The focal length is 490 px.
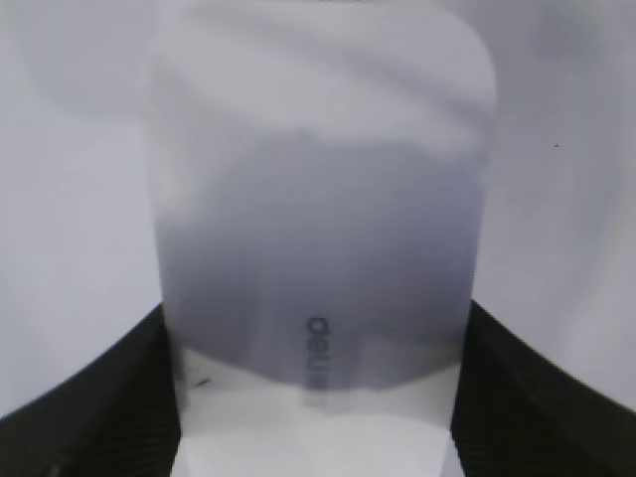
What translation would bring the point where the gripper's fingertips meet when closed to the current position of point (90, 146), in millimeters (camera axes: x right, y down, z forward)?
(-126, -66, 151)

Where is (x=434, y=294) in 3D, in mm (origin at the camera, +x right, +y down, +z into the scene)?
(23, 15, 97)

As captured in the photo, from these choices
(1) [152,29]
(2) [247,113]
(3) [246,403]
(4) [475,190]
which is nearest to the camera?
(2) [247,113]

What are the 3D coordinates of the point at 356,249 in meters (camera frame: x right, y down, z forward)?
(0.007, 0.005, 0.089)

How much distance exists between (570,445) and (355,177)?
0.164ft

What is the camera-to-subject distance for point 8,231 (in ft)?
0.893

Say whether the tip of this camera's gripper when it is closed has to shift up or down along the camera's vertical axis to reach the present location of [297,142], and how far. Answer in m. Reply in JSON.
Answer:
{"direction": "up", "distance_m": 0.039}

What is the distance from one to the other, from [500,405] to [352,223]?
4.0 cm

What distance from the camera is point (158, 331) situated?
0.317 ft

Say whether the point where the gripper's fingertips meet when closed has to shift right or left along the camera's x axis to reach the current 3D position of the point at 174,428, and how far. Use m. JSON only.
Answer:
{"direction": "left", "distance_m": 0.029}

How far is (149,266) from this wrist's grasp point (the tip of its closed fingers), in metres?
0.187

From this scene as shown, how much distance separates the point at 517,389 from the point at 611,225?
0.930 feet

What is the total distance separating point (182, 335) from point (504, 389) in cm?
6.3

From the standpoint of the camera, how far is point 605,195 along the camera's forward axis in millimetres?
311

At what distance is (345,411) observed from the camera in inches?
4.05

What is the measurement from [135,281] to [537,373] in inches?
9.65

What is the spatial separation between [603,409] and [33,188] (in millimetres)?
286

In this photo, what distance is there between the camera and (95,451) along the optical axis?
6.8 cm

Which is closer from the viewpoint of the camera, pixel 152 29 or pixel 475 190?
pixel 152 29

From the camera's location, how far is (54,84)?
268 millimetres

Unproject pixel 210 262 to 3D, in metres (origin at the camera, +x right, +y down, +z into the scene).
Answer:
(-0.021, 0.008, 0.091)

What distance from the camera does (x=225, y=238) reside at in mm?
89

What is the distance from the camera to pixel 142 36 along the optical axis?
0.270 metres

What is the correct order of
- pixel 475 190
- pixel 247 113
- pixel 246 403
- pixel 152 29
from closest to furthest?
pixel 247 113
pixel 246 403
pixel 152 29
pixel 475 190

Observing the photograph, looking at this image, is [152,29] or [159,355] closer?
[159,355]

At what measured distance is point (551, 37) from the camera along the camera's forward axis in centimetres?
29.8

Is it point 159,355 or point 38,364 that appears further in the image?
point 38,364
